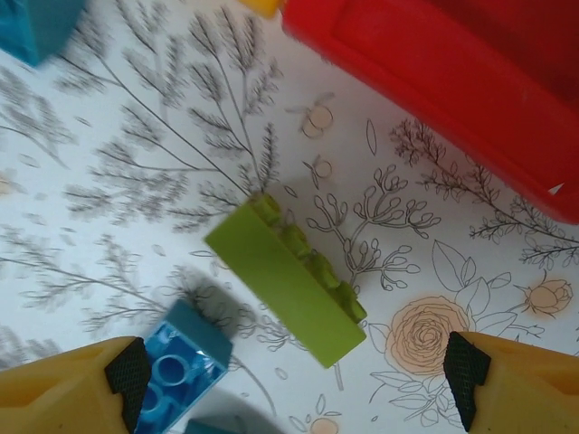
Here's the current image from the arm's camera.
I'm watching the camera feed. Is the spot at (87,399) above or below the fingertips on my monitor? Below
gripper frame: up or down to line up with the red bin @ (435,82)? Up
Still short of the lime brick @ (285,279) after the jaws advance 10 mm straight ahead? Yep
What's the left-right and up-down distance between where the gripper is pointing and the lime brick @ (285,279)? 3 mm to the left and 3 mm up
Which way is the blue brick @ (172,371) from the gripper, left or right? Left
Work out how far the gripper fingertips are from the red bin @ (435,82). 84 mm
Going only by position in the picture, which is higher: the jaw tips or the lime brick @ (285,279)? The lime brick @ (285,279)
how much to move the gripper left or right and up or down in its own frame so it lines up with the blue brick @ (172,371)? 47 mm to the left and 39 mm down
